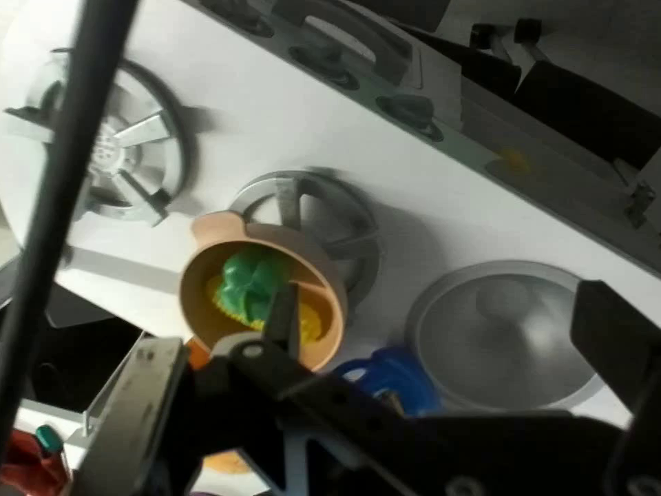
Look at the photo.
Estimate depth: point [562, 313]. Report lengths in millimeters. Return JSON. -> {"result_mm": 394}
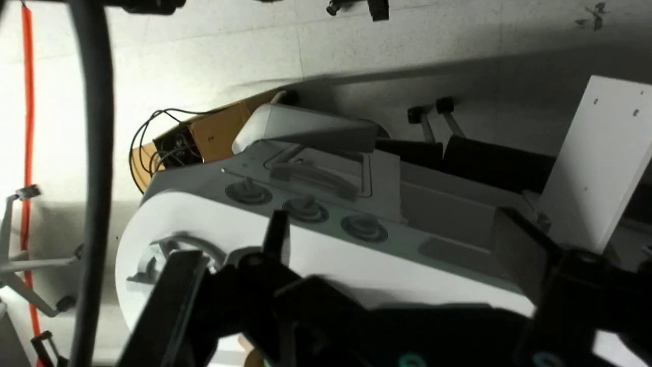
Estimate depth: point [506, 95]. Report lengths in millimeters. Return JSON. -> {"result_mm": 1144}
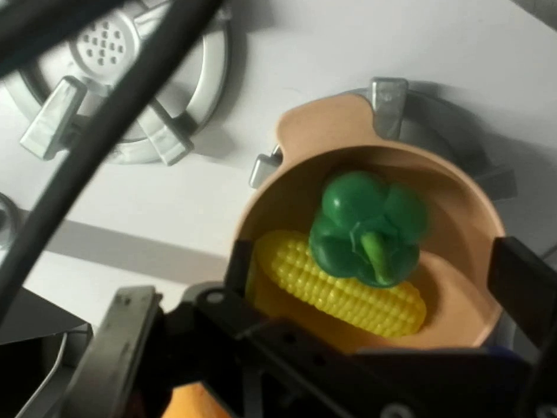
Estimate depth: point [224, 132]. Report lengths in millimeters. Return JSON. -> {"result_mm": 250}
